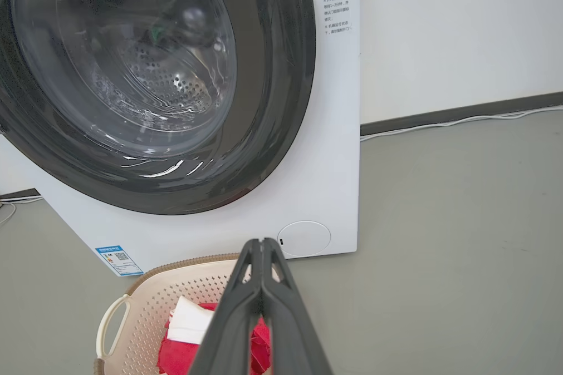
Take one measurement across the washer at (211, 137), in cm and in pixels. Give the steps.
Real span ~ 54.5 cm
Edges: (6, 137), (358, 137)
Apparent span = 358 - 6 = 352 px
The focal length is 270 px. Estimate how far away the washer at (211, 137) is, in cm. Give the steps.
Depth = focal length * real span / apparent span = 270 * 54.5 / 352 = 41.8 cm
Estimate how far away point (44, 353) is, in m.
0.604
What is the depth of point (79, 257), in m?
0.815
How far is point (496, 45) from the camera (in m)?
0.712
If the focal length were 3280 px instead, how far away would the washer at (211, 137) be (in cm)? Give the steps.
Depth = focal length * real span / apparent span = 3280 * 54.5 / 352 = 507.8 cm
